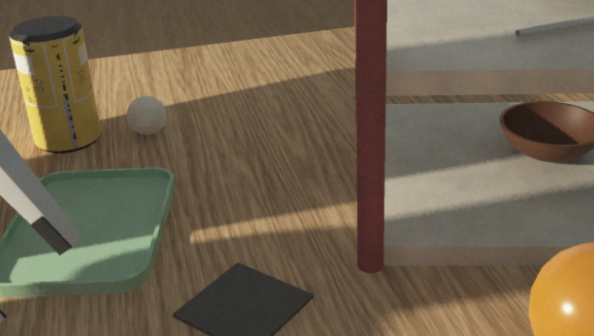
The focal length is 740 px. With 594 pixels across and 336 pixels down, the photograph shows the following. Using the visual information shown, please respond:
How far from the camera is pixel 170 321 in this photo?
0.51 m

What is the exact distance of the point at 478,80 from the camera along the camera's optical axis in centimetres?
47.5

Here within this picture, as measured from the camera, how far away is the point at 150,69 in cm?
92.0

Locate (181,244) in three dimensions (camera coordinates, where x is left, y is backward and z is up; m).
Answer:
(0.092, -0.588, -0.060)

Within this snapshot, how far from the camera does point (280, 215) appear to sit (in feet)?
2.03

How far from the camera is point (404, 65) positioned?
1.589 ft

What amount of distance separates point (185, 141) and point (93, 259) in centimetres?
20.4

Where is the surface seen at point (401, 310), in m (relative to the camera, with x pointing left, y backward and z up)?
(-0.071, -0.508, -0.097)

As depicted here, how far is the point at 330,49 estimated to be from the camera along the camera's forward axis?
0.96 metres

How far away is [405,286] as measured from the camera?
1.738 ft

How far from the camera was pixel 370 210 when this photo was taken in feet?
1.70

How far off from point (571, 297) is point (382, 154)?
0.15 metres

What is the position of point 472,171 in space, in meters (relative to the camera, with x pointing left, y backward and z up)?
(-0.150, -0.633, -0.003)

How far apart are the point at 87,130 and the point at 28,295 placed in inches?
9.16

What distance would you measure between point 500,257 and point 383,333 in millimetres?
115

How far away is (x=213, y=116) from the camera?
0.79 m
